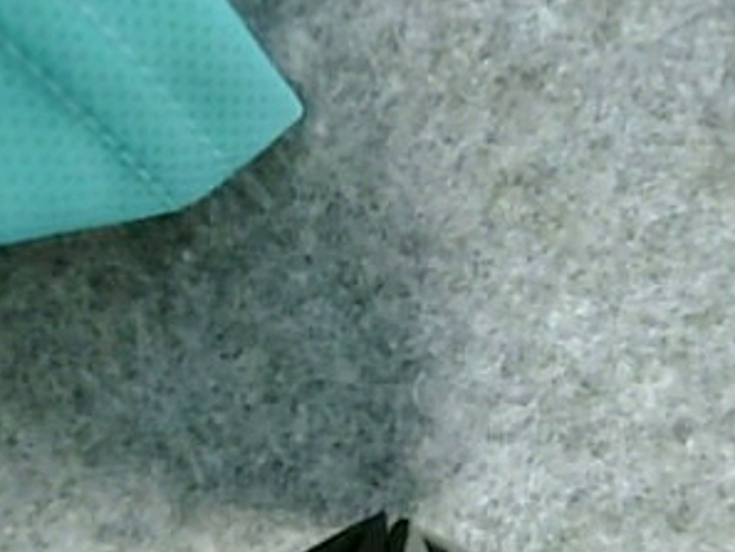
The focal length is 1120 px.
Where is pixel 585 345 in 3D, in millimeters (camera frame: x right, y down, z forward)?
(25, 8, 127)

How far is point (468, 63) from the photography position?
0.123 m

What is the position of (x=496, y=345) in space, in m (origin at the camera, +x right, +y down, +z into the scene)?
(0.015, 0.008, 0.127)

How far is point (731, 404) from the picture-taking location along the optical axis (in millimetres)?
127

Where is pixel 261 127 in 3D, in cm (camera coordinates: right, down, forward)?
(-1.1, -1.5, 11.8)

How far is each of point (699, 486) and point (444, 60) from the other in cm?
5.7

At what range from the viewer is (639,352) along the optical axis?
0.127 meters

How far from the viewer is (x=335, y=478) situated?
129mm

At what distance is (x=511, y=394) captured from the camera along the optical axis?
12.7 cm

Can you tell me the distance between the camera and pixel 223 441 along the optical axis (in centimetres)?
12.8

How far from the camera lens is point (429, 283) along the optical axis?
12.6cm

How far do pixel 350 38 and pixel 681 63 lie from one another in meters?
0.036

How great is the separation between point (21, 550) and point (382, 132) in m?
0.063

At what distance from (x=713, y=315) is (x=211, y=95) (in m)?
0.060

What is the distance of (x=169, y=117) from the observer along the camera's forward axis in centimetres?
11.3

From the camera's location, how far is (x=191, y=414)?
128mm

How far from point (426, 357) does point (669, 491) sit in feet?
0.107
